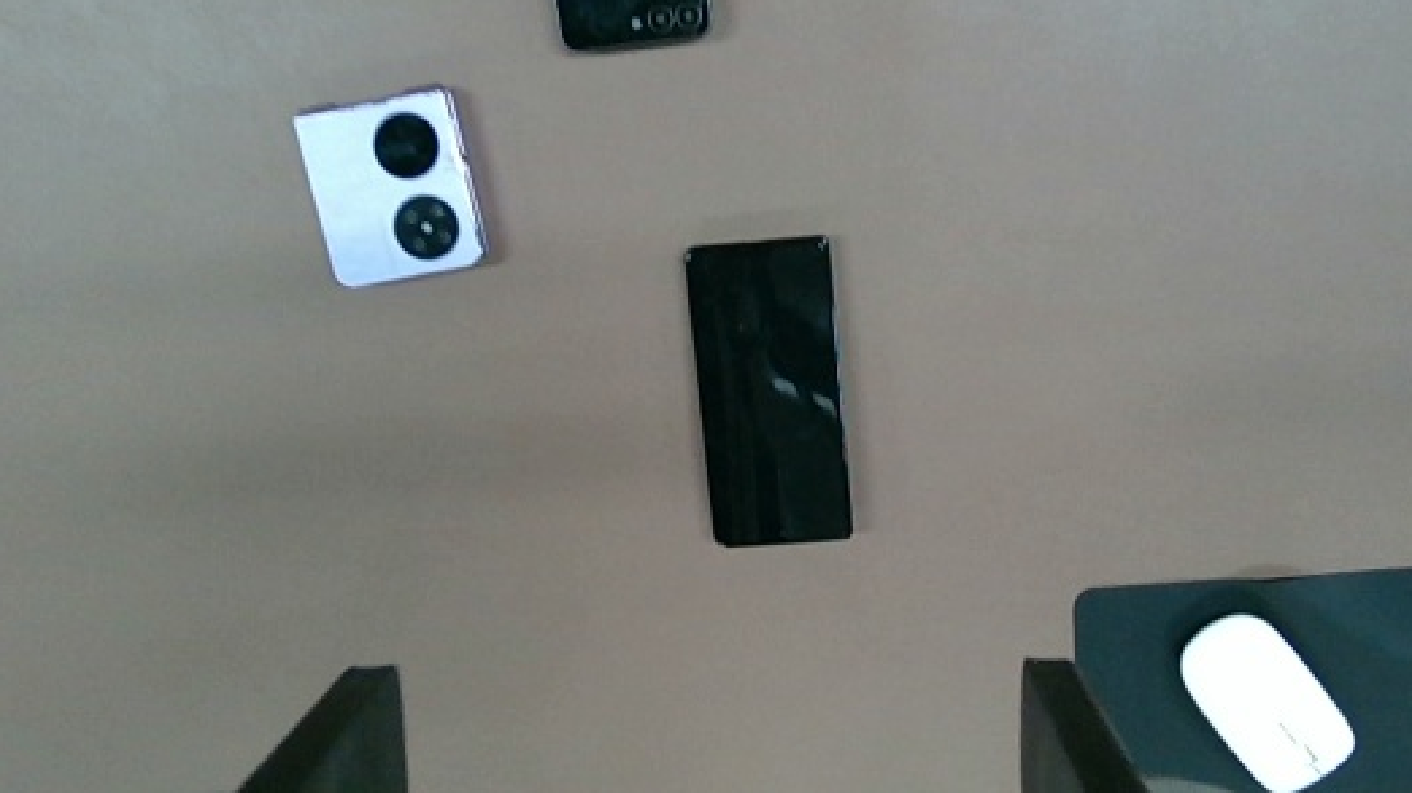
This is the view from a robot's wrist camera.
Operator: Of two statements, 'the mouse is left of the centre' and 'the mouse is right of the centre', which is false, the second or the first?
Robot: the first
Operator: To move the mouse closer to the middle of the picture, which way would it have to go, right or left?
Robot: left
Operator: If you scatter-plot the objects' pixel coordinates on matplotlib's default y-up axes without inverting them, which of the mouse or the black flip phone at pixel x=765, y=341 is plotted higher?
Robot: the mouse
